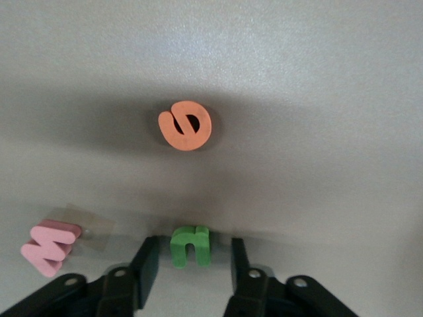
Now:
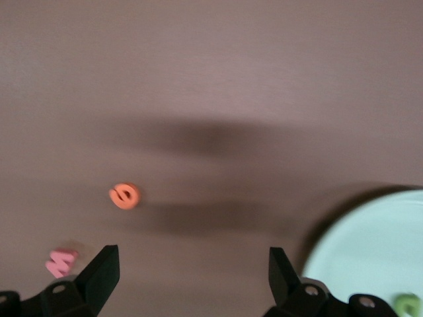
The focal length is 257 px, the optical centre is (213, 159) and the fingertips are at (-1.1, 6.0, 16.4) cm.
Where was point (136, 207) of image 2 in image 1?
[201, 150]
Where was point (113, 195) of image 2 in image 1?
[165, 123]
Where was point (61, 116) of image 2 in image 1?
out of view
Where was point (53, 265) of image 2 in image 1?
[37, 251]
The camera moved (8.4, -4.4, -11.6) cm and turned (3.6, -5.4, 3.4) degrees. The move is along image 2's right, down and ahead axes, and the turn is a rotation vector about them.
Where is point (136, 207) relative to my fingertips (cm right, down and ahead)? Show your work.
Match in image 1: (201, 150)
Lens distortion: small
With the camera's turn undone = (201, 150) rotated by (-3.6, 5.4, -3.4) degrees = (225, 166)
Disparity in x = 225 − 136 = 89 px
Pixels from centre = 225 − 213 = 12 px
Depth = (focal length × move right − pixels from centre × move ahead) / disparity = (257 × 8.4 − 12 × (-11.6)) / 89 = (2158.8 − (-139.2)) / 89 = 2298 / 89 = 25.8 cm
Right of the camera = (x − centre x) × depth / focal length = (136 − 213) × 25.8 / 257 = -7.7 cm
Down from the camera = (y − centre y) × depth / focal length = (207 − 159) × 25.8 / 257 = 4.8 cm
From the fingertips = (right, down, depth) − fingertips = (-7.7, 4.8, 25.8) − (-1.1, 6.0, 16.4) = (-6.6, -1.2, 9.4) cm
If I closed now, would that point be between the fingertips? no
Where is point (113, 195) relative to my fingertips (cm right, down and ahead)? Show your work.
Match in image 1: (165, 123)
Lens distortion: small
With the camera's turn undone = (165, 123) rotated by (-3.6, 5.4, -3.4) degrees = (188, 142)
Disparity in x = 188 − 113 = 75 px
Pixels from centre = 188 − 213 = -25 px
Depth = (focal length × move right − pixels from centre × move ahead) / disparity = (257 × 8.4 − (-25) × (-11.6)) / 75 = (2158.8 − 290) / 75 = 1868.8 / 75 = 24.9 cm
Right of the camera = (x − centre x) × depth / focal length = (113 − 213) × 24.9 / 257 = -9.7 cm
Down from the camera = (y − centre y) × depth / focal length = (195 − 159) × 24.9 / 257 = 3.5 cm
From the fingertips = (right, down, depth) − fingertips = (-9.7, 3.5, 24.9) − (-1.1, 6.0, 16.4) = (-8.6, -2.5, 8.5) cm
If I closed now, would that point be between the fingertips? no
